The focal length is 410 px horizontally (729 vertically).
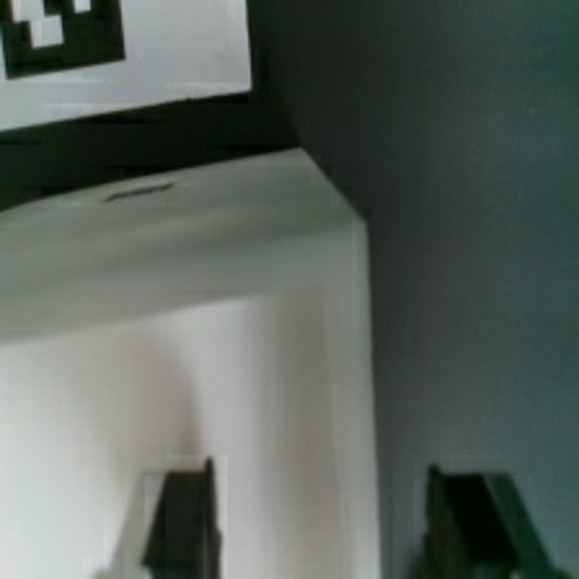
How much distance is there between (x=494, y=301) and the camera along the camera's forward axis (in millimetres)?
190

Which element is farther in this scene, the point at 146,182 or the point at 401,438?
the point at 401,438

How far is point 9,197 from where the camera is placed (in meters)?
0.172

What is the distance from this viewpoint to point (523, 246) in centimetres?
18.7

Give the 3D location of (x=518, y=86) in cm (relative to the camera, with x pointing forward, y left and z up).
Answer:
(17.9, -9.8, 4.9)

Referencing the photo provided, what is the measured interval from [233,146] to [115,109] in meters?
0.049

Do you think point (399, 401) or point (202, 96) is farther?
point (399, 401)

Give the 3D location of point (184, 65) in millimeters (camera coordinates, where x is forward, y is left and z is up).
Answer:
(169, 45, 51)

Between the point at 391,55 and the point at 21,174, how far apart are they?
0.158 m

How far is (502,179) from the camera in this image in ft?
0.601

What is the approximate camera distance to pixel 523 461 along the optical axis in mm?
200

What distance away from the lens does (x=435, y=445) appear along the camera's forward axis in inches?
7.75

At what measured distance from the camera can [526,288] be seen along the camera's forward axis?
190 mm

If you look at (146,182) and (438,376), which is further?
(438,376)

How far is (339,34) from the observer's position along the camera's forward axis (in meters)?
0.172

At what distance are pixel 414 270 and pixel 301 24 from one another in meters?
0.079

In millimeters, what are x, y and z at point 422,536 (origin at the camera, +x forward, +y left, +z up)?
(202, -64, -70)

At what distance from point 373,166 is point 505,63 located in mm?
62

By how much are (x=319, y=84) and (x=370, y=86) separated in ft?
0.073

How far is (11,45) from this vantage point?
6.46 inches

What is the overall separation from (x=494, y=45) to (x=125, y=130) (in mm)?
158
